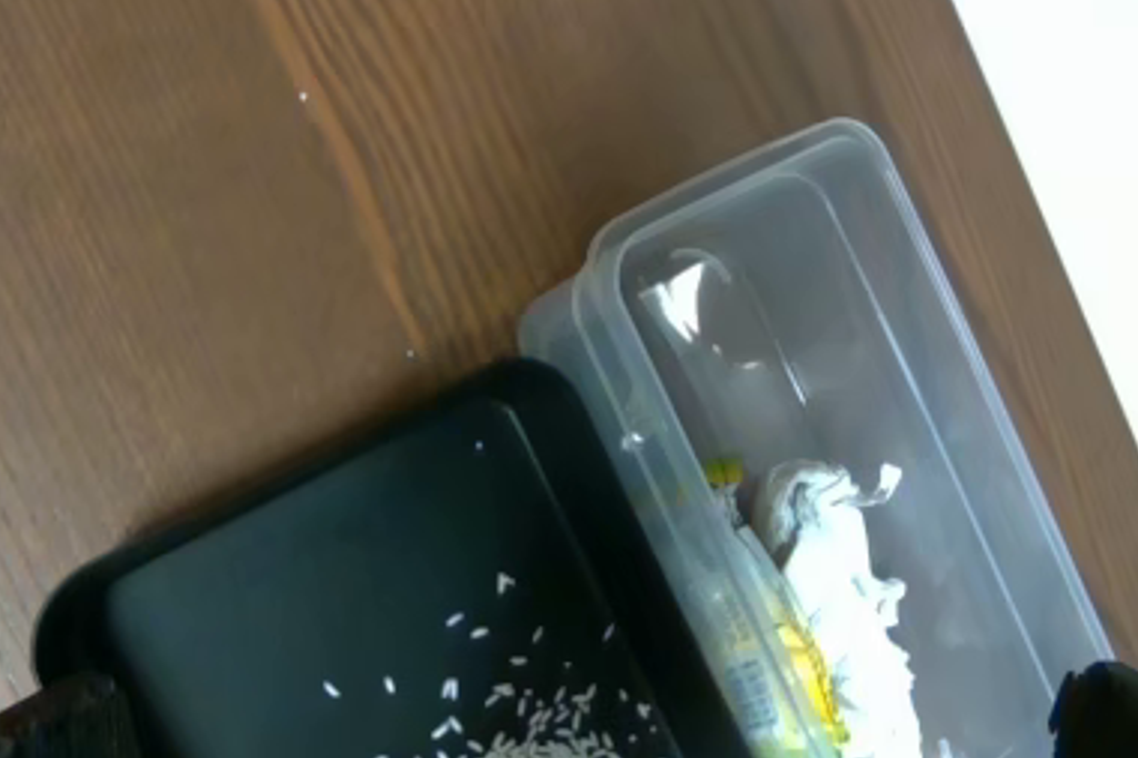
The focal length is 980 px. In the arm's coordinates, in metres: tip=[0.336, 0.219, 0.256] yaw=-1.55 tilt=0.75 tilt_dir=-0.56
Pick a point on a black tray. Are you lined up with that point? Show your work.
Black tray: pixel (297, 594)
Where the gripper would land, going straight down: (228, 581)
Gap right in the picture ≈ 0.023 m
Gap up in the picture ≈ -0.005 m
Picture right, in the arm's axes = (cos(yaw), sin(yaw)) = (cos(-1.55), sin(-1.55)) = (0.021, -1.000)
Picture up, in the arm's axes = (-sin(yaw), cos(yaw)) = (1.000, 0.021)
Move = gap right × picture right + gap up × picture up = 0.023 × (0.021, -1.000) + (-0.005) × (1.000, 0.021) = (-0.005, -0.023) m
New position = tip + move = (0.336, 0.219) + (-0.005, -0.023) = (0.331, 0.196) m
Length of the move = √((-0.005)² + (-0.023)²) = 0.024 m
Lined up (within 0.02 m)? 0.024 ≥ 0.02, so no
